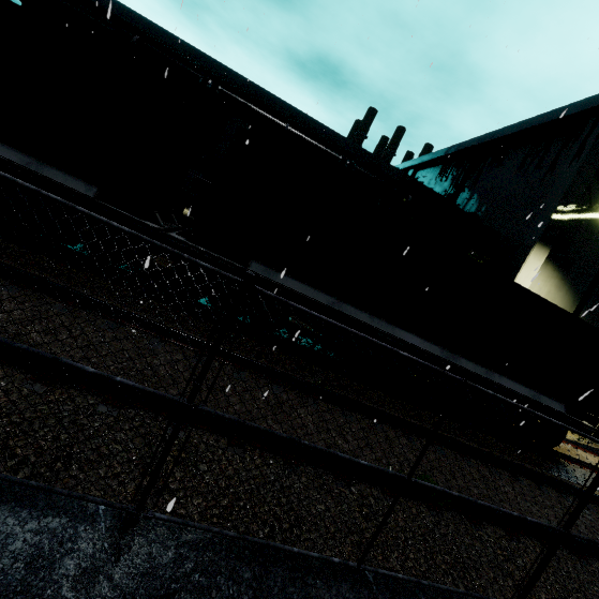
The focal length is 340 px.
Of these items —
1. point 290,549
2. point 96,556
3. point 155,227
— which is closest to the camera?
point 96,556

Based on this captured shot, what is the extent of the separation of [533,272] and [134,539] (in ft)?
66.3

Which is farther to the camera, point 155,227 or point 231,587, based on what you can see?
point 155,227

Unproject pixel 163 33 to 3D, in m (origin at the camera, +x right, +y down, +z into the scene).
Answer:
(-8.30, -16.25, 20.64)

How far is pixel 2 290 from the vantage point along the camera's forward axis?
4.95 meters

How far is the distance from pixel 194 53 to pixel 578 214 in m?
24.1

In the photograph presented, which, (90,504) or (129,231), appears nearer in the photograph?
(129,231)

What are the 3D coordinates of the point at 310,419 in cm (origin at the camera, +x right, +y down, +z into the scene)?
(18, 194, 562)

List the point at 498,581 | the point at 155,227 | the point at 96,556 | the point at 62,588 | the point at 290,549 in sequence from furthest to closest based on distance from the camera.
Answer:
1. the point at 155,227
2. the point at 498,581
3. the point at 290,549
4. the point at 96,556
5. the point at 62,588

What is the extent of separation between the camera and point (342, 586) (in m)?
3.20

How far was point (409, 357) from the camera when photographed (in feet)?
9.39

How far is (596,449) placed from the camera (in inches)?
591

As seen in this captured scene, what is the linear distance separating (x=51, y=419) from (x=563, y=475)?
487 inches

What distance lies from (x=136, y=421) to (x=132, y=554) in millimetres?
1283

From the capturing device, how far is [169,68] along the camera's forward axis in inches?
811

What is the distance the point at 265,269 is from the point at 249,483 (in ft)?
16.0

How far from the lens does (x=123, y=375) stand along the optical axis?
439 centimetres

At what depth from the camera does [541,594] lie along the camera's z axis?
4.27 m

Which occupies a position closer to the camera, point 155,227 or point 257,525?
point 257,525

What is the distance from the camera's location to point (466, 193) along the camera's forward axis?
2561 centimetres

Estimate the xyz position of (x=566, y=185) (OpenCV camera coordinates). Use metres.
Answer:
(13.37, -5.72, 16.86)

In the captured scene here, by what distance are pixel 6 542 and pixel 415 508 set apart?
427 centimetres

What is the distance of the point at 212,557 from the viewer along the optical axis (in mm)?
2901
